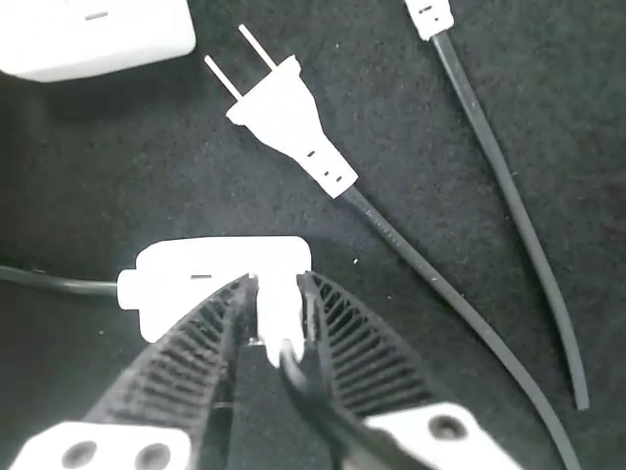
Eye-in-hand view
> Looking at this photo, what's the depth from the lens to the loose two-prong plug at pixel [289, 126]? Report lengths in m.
0.125 m
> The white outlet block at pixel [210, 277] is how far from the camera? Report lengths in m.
0.133 m
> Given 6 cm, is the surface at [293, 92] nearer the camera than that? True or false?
False
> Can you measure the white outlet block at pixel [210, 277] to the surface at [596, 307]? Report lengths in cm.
11.8 cm
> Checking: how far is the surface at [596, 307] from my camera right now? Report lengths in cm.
13.7 cm
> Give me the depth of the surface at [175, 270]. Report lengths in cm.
13.3 cm
